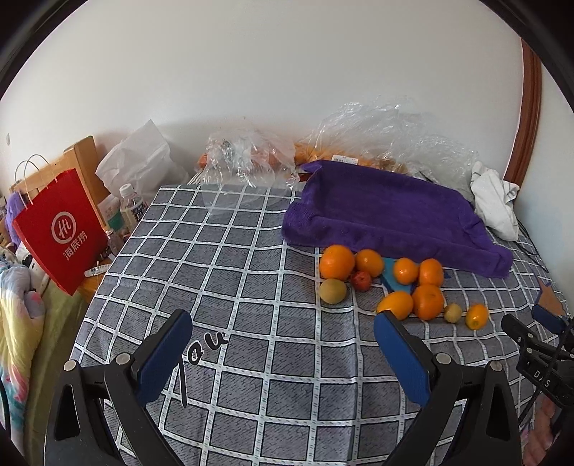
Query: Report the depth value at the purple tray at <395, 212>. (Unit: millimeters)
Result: Maybe 343 millimeters.
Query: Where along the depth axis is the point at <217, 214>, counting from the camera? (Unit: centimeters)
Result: 32.9 centimeters.
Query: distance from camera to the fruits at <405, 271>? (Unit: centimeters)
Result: 23.0 centimeters or so.
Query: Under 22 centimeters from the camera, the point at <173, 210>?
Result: no
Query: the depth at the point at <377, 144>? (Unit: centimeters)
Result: 44.7 centimeters or so.
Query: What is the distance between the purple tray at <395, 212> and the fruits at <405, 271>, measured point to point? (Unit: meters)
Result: Close to 0.153 meters.
